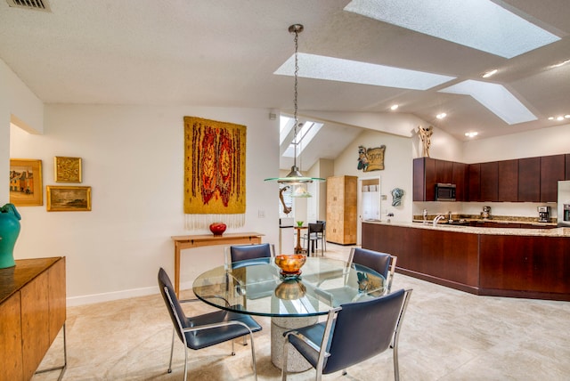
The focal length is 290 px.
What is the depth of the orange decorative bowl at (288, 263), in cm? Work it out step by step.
Edges: (275, 261), (305, 261)
Physical size ~ 23.6 cm
Apparent size = 305 - 275 = 30 px
Depth = focal length * physical size / apparent size = 290 * 23.6 / 30 = 228.1 cm
